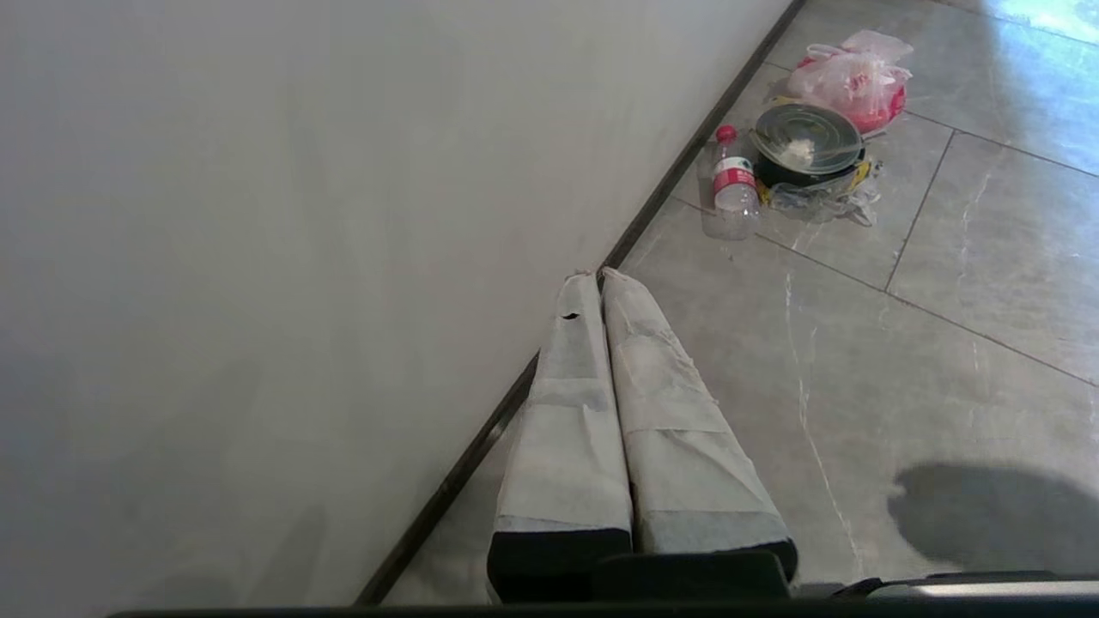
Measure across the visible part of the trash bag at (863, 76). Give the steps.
Real size: about 18.4 cm
Opposite edges: (810, 46), (904, 99)
Size in pixels = sqrt((904 - 810)^2 + (99 - 46)^2) = 108 px
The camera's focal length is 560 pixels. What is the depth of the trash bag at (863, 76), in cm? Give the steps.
Distance = focal length * real size / size in pixels = 560 * 18.4 / 108 = 95.4 cm
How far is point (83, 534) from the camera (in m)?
0.272
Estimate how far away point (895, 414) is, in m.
0.745
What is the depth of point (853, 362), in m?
0.783
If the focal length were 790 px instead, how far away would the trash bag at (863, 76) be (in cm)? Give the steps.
Distance = focal length * real size / size in pixels = 790 * 18.4 / 108 = 134.6 cm
